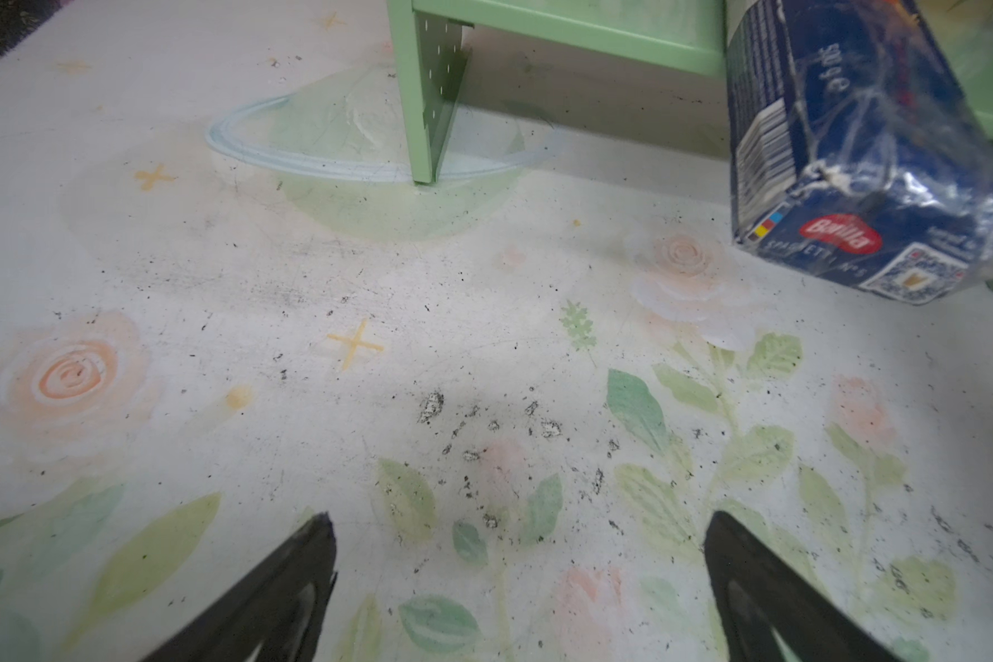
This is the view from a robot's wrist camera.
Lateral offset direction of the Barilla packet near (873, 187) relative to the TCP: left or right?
Right

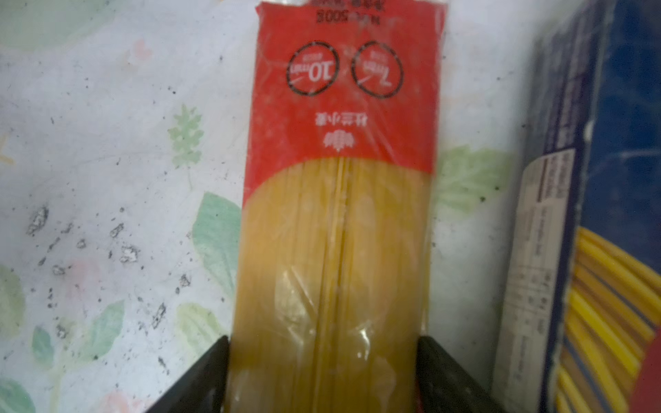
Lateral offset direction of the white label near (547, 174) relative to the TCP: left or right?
Right

